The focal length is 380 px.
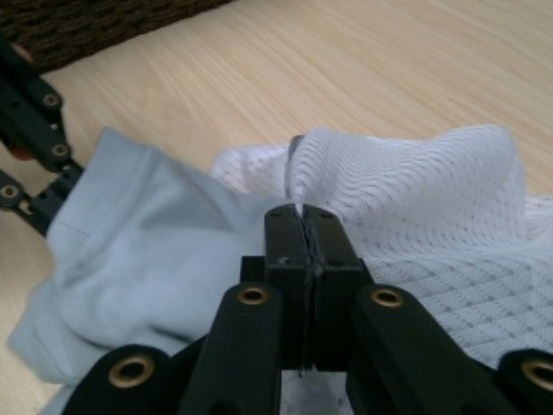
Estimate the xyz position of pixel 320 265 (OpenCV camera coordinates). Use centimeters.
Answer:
(0.9, 1.2, 8.0)

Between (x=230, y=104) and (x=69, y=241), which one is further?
(x=230, y=104)

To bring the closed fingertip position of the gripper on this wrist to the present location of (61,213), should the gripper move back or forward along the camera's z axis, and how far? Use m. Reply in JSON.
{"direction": "forward", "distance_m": 0.027}

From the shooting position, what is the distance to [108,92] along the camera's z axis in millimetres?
296

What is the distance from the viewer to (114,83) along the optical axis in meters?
0.302

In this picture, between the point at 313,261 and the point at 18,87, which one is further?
the point at 18,87

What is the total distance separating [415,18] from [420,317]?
1.158 ft

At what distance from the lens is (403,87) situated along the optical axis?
0.971ft

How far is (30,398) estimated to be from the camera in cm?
17.9

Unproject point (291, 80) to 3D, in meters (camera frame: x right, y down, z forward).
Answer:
(0.011, -0.102, 0.301)

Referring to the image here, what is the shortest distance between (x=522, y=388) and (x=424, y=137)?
23.8cm

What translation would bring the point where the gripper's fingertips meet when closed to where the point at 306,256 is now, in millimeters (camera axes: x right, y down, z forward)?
(3, 5, -28)

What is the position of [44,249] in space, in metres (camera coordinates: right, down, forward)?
(-0.142, 0.026, 0.222)

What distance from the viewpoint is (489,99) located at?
289 mm

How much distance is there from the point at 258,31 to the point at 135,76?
0.380 ft

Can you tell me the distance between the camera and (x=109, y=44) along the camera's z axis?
1.064 feet

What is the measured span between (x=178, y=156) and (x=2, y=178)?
0.129 metres

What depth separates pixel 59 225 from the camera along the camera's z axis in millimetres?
141

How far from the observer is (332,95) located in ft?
0.954

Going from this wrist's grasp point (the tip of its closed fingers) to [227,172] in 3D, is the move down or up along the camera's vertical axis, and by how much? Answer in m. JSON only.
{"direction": "up", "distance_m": 0.029}

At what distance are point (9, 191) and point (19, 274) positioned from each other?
9.9cm

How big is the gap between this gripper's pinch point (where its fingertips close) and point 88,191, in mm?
82

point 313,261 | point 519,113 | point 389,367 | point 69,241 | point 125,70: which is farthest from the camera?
point 125,70

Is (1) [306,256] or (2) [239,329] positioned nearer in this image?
(2) [239,329]

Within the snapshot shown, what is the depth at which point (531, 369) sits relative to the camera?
5.7 cm

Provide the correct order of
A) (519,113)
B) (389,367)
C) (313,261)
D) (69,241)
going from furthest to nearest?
(519,113)
(69,241)
(313,261)
(389,367)

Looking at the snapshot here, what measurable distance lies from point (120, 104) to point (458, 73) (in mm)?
270
